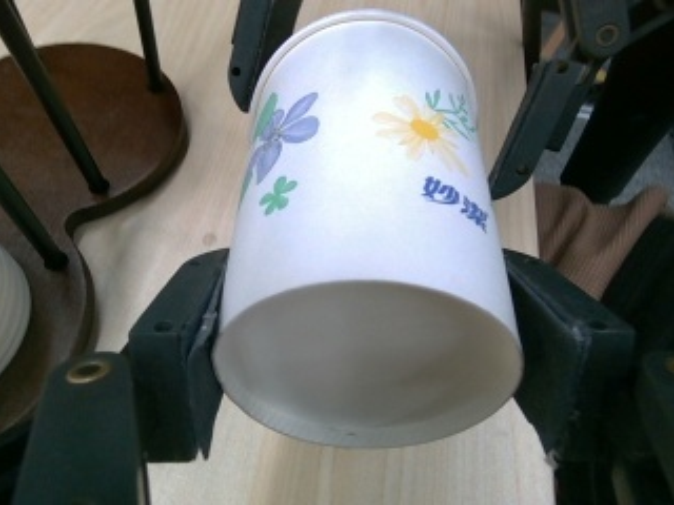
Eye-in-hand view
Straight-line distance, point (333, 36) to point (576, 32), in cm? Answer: 6.3 cm
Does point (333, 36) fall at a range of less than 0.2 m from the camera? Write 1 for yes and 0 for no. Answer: 1
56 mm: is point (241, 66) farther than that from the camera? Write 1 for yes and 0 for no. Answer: 1
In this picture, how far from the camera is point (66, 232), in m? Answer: 0.176 m from the camera.
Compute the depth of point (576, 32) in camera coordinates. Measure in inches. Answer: About 4.5 in.
